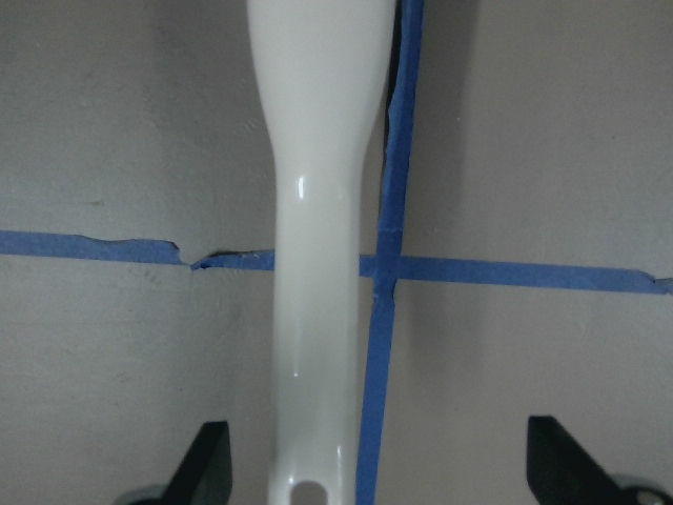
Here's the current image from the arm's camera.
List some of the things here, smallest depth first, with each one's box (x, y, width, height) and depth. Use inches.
- white plastic spatula: [247, 0, 148, 505]; 4.8 in
- blue tape: [356, 0, 68, 505]; 7.5 in
- blue tape: [0, 230, 184, 35]; 7.7 in
- blue tape: [399, 257, 274, 38]; 7.8 in

